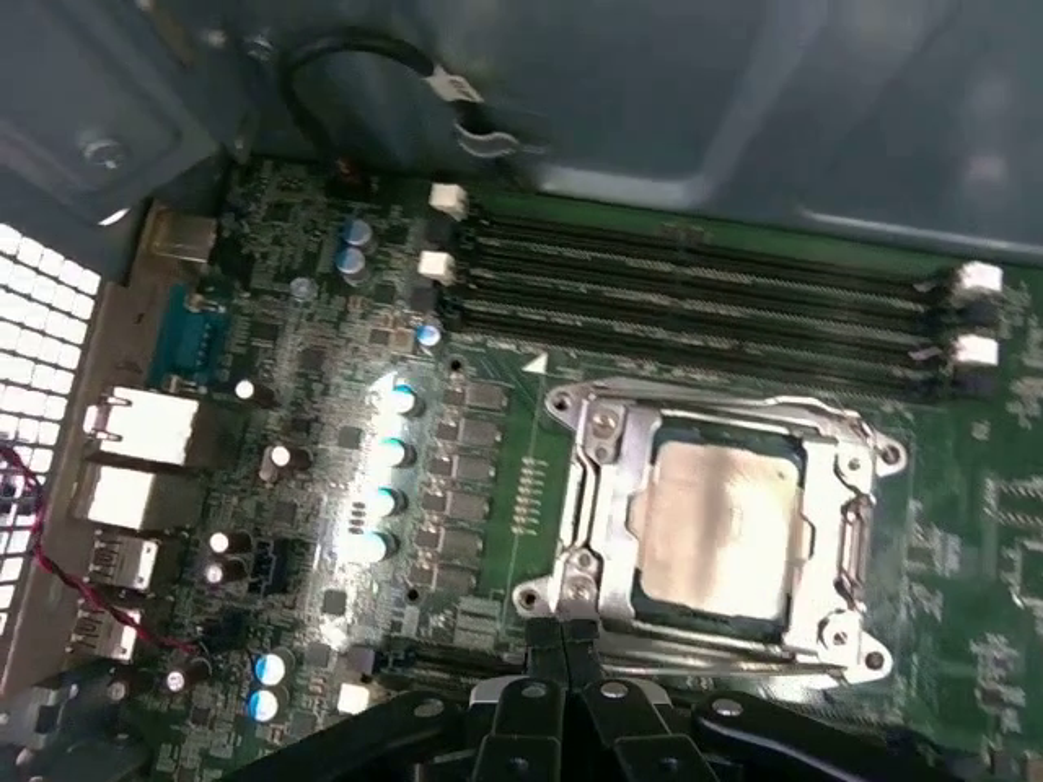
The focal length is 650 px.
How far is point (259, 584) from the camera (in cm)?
17.3
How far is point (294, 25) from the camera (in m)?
0.143
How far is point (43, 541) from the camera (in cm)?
15.0
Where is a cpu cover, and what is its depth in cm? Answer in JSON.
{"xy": [607, 518], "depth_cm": 17.6}
